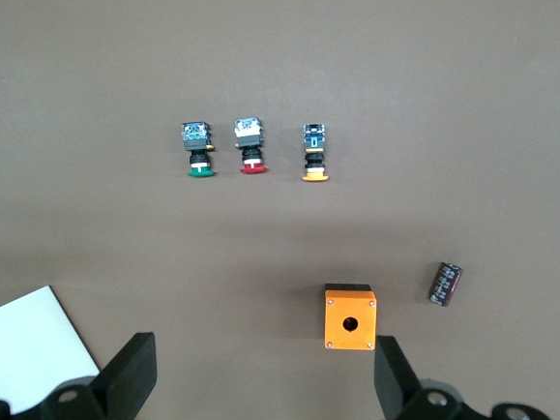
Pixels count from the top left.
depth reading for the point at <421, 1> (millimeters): 518
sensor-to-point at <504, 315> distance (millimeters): 572
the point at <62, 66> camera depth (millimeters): 580
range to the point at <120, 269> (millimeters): 621
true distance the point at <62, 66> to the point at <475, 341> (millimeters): 775
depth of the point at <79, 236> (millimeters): 619
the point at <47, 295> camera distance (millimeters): 620
